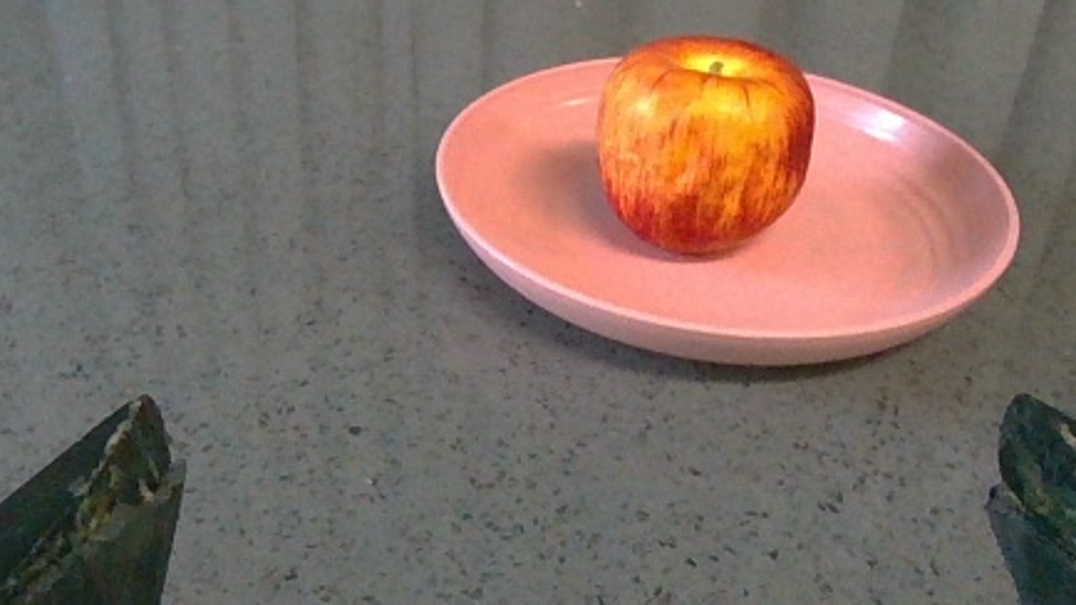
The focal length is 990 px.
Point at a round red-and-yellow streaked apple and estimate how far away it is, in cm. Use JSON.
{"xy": [707, 115], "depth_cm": 29.3}
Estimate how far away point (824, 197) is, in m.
0.367
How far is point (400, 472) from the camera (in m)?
0.249
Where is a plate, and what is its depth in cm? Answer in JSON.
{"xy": [901, 231], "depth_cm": 34.2}
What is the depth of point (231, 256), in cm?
33.7
